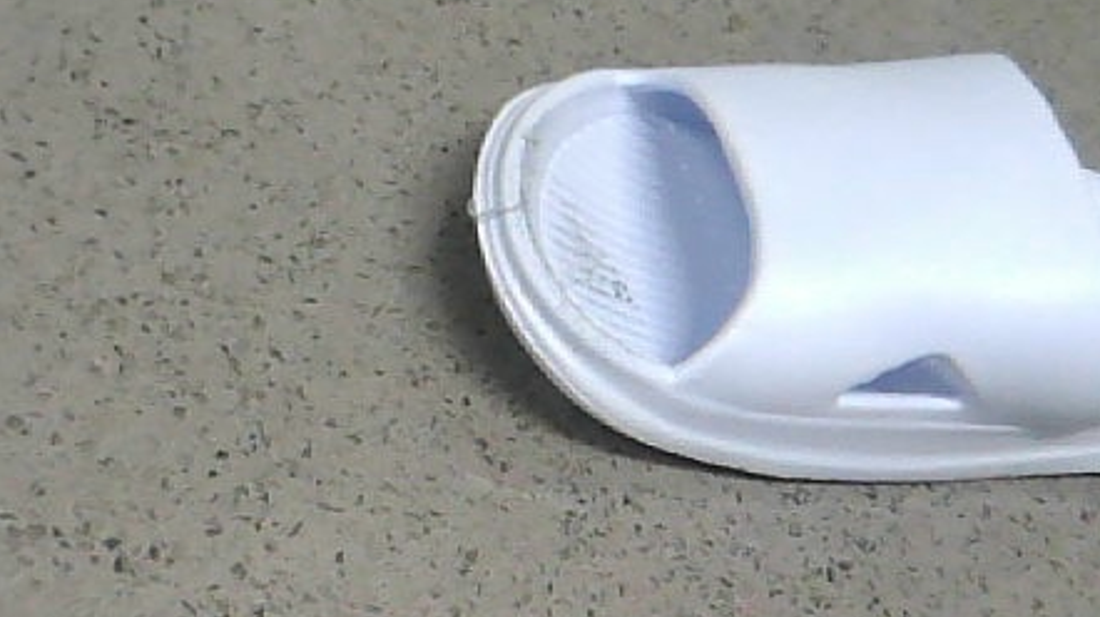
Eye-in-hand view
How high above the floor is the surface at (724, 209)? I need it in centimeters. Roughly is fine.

3

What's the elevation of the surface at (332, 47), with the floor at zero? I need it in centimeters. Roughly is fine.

0

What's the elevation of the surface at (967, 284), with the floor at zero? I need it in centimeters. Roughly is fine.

6

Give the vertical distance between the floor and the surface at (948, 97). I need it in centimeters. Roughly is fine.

5

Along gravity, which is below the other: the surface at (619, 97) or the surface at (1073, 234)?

surface at (619, 97)

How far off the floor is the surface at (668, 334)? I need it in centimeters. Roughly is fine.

3

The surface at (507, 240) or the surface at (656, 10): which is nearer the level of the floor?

surface at (656, 10)

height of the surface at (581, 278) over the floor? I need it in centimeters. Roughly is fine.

3

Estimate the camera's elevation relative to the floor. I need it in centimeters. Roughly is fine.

19

